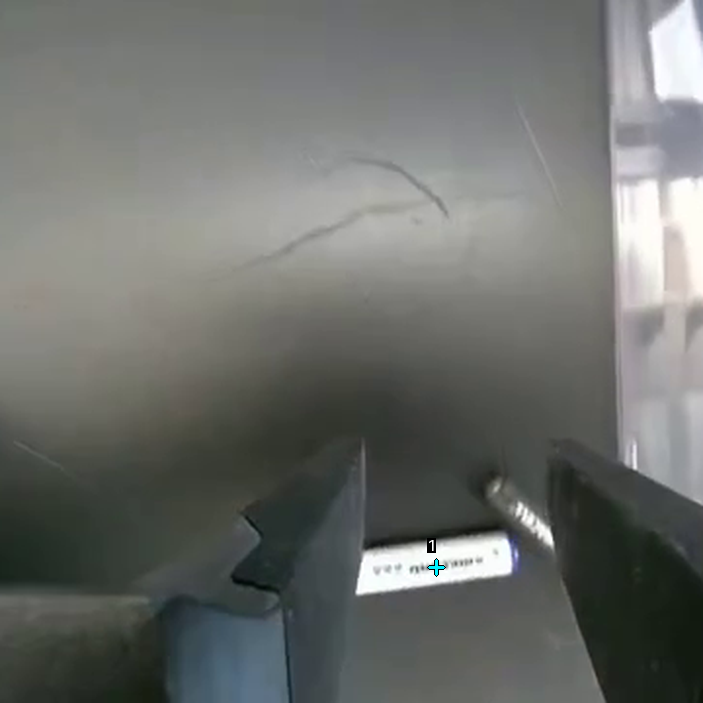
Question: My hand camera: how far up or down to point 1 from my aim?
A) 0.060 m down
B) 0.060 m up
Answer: A

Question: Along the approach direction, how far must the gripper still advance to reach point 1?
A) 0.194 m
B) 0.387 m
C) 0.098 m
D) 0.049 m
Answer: D

